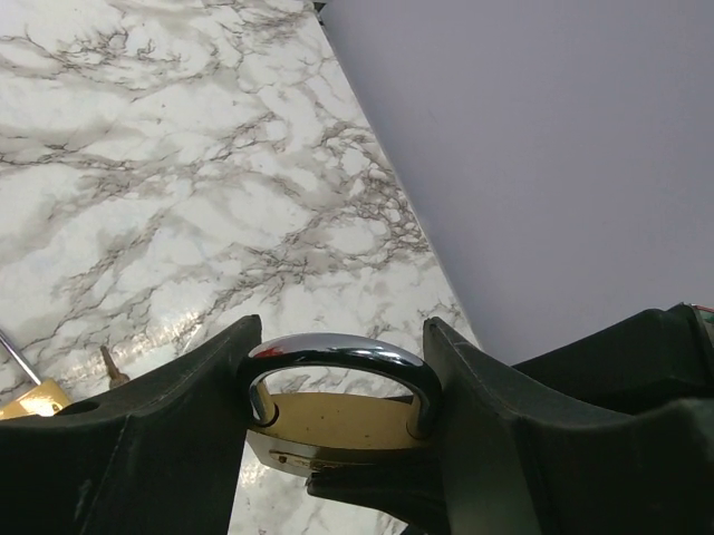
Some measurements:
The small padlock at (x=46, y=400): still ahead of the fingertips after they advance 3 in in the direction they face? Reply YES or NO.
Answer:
NO
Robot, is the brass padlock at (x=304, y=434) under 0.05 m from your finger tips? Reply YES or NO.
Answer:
YES
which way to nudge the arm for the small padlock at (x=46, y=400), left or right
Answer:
For the small padlock at (x=46, y=400), it's left.
